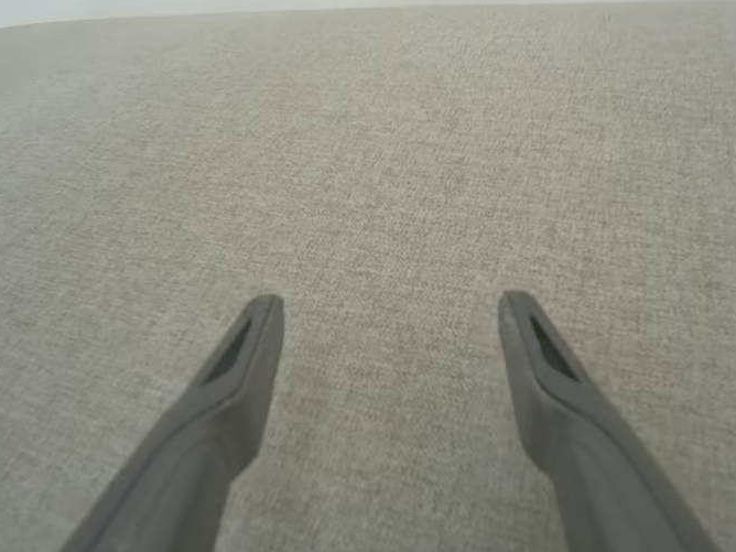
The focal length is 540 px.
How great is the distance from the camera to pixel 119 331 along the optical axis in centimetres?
14.5

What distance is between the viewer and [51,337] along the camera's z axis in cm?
14.9

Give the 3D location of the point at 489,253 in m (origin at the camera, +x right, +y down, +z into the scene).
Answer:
(0.032, -0.006, 0.136)

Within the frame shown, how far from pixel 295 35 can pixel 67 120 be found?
117mm

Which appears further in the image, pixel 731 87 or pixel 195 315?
pixel 731 87

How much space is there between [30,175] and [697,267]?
0.23 metres

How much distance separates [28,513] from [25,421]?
25mm

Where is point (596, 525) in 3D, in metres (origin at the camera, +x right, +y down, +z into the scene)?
(0.028, 0.031, 0.063)

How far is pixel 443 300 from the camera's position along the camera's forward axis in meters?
0.13

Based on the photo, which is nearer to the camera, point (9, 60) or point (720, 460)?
point (720, 460)

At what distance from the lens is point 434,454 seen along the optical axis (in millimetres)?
103

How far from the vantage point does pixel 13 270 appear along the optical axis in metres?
0.17

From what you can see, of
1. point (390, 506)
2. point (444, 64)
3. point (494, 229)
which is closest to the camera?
point (390, 506)

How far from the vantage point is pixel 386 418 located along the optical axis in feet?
0.36

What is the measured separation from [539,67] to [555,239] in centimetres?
10.4

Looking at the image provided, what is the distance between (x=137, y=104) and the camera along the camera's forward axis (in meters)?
0.25

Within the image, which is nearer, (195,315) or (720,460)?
(720,460)

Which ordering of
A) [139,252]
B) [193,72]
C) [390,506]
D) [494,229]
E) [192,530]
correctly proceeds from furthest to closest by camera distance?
[193,72] > [139,252] > [494,229] > [390,506] > [192,530]

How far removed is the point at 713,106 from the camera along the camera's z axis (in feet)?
0.55

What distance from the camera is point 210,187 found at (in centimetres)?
18.4

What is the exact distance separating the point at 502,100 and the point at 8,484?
184 millimetres

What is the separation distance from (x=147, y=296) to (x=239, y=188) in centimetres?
4.9

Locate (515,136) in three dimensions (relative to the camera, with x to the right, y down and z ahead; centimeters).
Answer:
(4.8, -4.6, 17.3)
